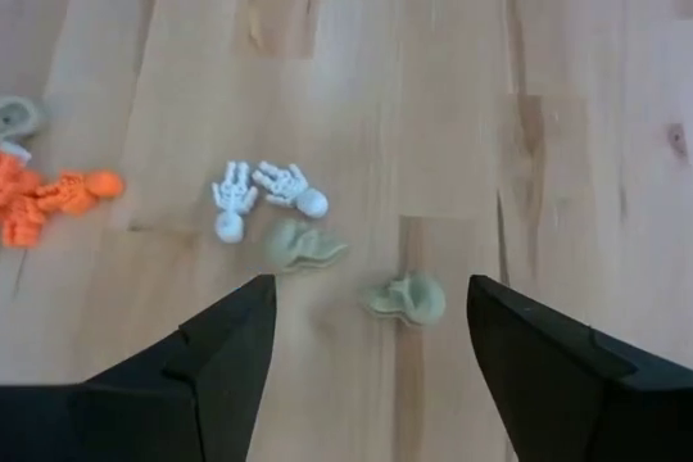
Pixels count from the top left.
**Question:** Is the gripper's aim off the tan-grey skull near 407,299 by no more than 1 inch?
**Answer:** nope

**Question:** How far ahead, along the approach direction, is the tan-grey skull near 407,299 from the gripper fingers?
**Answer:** approximately 58 millimeters

